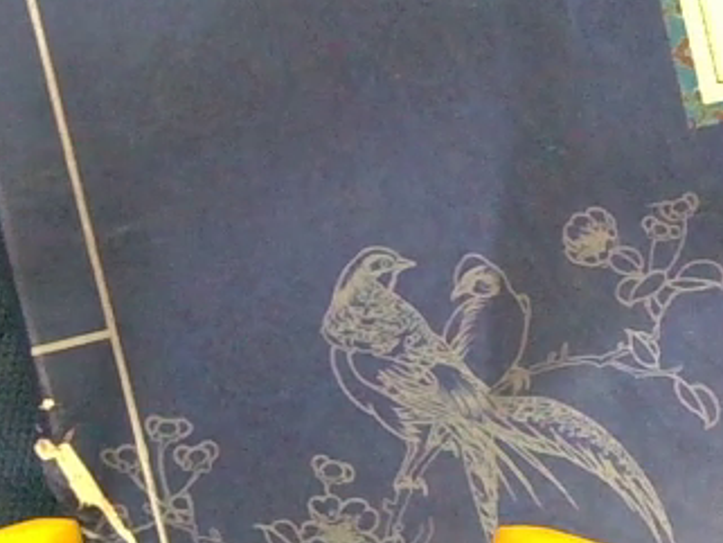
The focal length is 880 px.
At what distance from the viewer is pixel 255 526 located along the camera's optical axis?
0.308ft

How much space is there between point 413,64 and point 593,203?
0.027 meters

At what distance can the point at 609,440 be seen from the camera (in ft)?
0.341

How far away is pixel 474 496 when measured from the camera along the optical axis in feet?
0.329

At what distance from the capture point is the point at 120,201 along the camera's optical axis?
3.57 inches

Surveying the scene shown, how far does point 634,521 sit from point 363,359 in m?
0.038

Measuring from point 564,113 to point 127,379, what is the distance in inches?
2.27

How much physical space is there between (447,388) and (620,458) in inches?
0.89

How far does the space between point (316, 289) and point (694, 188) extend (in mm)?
47

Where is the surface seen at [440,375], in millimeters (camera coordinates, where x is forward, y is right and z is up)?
(100, 9, -12)

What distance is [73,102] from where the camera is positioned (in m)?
0.089

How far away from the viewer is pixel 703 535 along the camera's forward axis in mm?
107

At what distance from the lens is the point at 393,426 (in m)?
0.098

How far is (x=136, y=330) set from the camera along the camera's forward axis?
91 mm

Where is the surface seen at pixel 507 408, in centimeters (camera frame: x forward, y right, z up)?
(10.1, 1.6, -1.6)

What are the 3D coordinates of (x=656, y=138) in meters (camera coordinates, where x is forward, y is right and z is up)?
(0.107, 0.034, 0.015)

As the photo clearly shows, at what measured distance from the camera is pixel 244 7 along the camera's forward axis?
0.310ft

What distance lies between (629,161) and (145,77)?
0.056m
